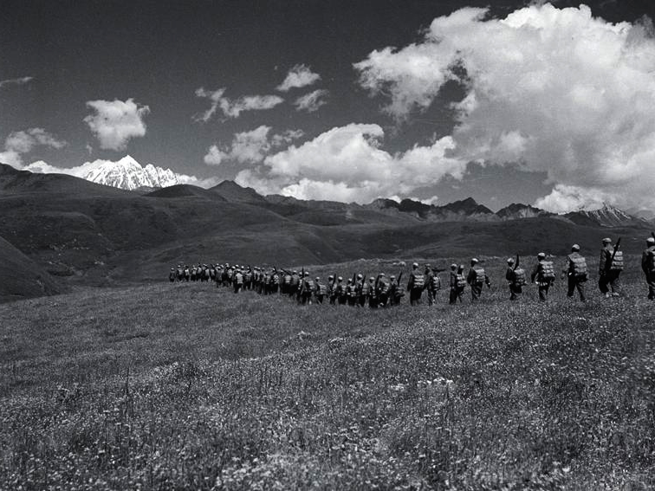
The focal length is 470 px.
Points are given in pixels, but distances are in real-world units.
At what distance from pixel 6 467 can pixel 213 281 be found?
158 feet

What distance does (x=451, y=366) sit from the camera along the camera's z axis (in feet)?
32.6

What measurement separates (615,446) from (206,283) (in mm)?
48490

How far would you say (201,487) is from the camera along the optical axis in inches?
199

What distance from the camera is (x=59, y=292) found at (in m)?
79.2

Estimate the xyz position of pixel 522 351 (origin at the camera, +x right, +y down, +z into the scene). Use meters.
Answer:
(4.39, 2.39, 10.55)

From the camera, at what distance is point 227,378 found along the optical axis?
1059cm

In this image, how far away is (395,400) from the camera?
8.04 m

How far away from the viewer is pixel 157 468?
5315mm

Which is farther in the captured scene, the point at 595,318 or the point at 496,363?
the point at 595,318

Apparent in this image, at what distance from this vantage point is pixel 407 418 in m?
6.88

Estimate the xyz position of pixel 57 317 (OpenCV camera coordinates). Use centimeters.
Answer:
(-2092, 559, 3607)

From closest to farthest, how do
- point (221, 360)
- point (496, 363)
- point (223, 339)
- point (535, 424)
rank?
point (535, 424), point (496, 363), point (221, 360), point (223, 339)

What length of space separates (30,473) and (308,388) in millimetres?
4832

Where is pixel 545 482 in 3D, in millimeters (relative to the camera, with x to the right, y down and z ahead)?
(2294, 2502, 4922)

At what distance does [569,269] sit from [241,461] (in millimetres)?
19348

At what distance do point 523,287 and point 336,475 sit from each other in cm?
2744

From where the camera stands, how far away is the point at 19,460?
6.35 meters

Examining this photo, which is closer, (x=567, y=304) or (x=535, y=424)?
(x=535, y=424)

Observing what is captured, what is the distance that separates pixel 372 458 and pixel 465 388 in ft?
12.0

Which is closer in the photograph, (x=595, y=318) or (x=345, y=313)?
(x=595, y=318)

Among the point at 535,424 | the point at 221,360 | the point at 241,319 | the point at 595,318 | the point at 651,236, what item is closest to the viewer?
the point at 535,424

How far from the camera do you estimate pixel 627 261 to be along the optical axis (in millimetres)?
37812
